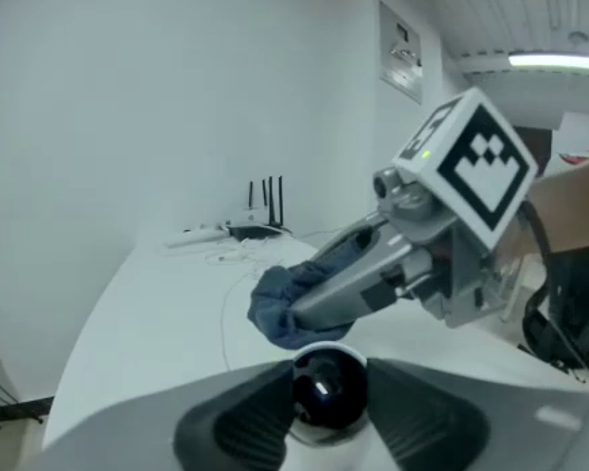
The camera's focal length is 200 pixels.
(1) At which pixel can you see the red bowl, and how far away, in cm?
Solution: Not in this picture
